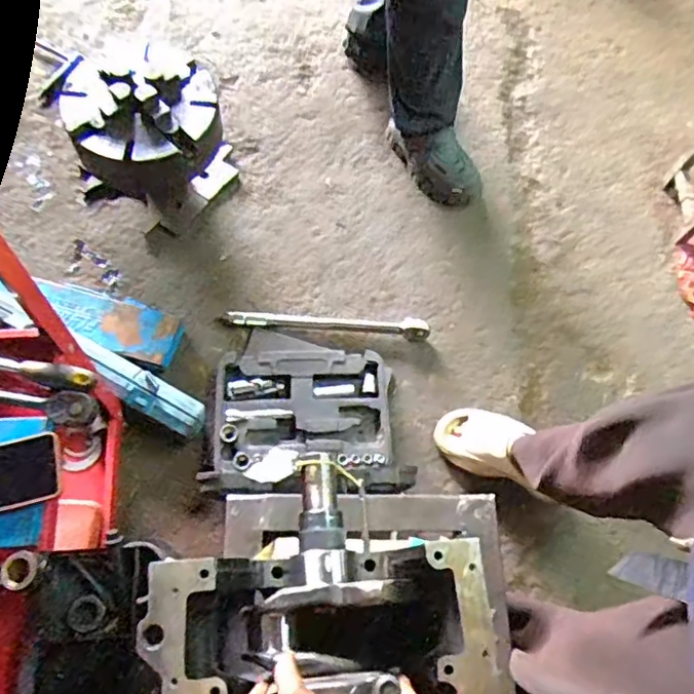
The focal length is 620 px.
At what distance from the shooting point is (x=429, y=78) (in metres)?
1.391

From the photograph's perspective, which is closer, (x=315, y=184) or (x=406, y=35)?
(x=406, y=35)

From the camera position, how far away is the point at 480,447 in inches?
46.79

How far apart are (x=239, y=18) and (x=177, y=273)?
77.9 cm

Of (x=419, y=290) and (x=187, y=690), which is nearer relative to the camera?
(x=187, y=690)

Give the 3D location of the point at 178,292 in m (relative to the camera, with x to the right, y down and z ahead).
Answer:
(-0.356, -0.116, 1.318)

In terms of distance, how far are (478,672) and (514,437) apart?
0.698 m

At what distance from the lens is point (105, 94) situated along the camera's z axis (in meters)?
1.190

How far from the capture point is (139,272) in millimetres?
1335

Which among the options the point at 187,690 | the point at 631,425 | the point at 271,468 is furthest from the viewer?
the point at 631,425

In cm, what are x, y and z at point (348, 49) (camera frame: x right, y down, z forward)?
(0.4, -78.2, 164.3)

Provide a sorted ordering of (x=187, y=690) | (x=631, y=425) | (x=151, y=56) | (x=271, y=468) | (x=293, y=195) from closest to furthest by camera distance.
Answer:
(x=187, y=690)
(x=271, y=468)
(x=631, y=425)
(x=151, y=56)
(x=293, y=195)

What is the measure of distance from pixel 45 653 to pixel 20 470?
0.696ft

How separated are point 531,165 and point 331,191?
515 mm

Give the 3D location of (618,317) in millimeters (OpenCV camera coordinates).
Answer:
(612, -66, 1408)

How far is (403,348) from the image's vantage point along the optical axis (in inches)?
51.95

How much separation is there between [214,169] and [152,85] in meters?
0.261

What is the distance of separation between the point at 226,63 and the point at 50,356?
41.48 inches

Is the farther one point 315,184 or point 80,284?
point 315,184

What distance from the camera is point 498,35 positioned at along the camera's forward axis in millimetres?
1710

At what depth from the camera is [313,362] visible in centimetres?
124.6

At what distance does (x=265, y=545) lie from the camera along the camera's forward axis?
2.762 ft

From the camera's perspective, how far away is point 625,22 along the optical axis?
1794 millimetres
